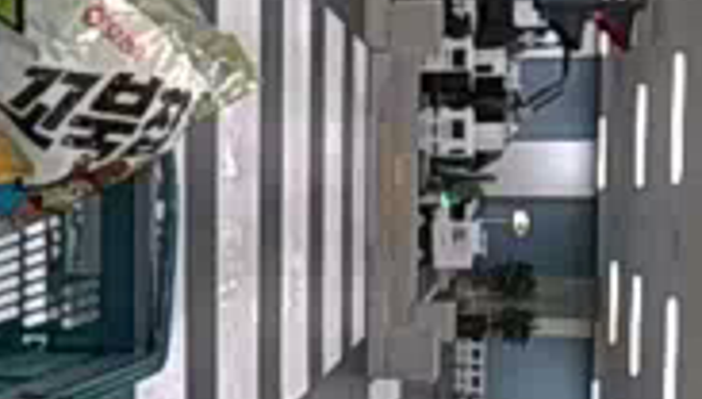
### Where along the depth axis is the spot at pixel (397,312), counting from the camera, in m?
7.12

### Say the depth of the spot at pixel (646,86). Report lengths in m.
10.08

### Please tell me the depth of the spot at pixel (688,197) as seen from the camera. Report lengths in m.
7.93

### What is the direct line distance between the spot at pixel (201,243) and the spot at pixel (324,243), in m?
2.06

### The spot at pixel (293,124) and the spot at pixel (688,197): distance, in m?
4.94

